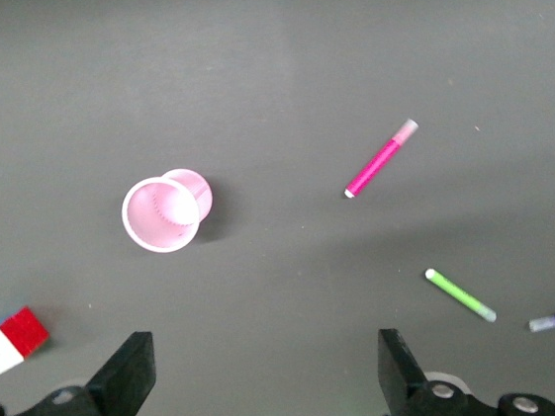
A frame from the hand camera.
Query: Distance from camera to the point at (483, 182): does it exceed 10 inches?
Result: Yep
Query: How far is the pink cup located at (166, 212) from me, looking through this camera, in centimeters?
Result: 54.8 centimeters
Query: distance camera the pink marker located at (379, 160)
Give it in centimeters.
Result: 52.0 centimeters
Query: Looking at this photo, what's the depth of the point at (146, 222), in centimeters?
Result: 50.0 centimeters
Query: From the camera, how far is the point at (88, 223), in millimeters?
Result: 560 millimeters
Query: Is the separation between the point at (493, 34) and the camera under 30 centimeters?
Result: Nope
